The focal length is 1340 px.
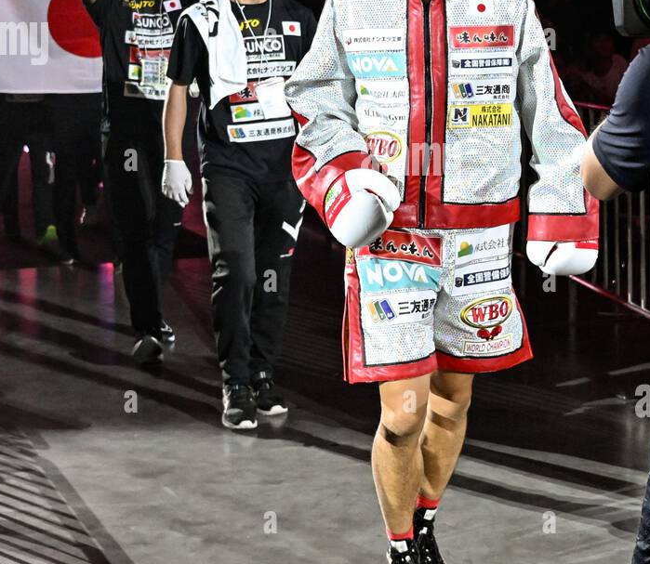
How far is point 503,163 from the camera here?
12.3ft

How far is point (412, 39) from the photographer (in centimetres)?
365

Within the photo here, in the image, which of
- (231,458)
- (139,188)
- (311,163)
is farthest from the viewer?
(139,188)

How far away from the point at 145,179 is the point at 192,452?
202 centimetres

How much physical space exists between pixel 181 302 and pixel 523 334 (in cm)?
426

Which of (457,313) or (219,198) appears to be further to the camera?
(219,198)

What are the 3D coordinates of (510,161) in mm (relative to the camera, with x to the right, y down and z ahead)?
(522, -341, 3750)

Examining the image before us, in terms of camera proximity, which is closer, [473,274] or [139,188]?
[473,274]

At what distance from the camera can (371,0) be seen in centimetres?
366

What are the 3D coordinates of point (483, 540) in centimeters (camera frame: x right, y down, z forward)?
(50, 82, 426)

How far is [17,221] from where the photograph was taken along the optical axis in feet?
33.7

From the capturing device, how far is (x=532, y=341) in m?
6.83

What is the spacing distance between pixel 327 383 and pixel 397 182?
269 cm

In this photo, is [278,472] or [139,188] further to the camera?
[139,188]

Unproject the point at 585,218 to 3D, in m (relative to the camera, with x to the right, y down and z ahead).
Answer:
(0.73, -0.18, 3.70)

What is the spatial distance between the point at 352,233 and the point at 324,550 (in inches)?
47.3

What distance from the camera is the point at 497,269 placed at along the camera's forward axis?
381 cm

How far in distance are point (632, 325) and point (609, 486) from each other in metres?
2.49

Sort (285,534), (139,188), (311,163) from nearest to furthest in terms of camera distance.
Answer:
(311,163) → (285,534) → (139,188)

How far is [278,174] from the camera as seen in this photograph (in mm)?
5675

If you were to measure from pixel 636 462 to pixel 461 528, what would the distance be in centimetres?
94

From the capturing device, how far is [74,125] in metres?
9.37

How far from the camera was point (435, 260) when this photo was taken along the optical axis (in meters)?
3.72
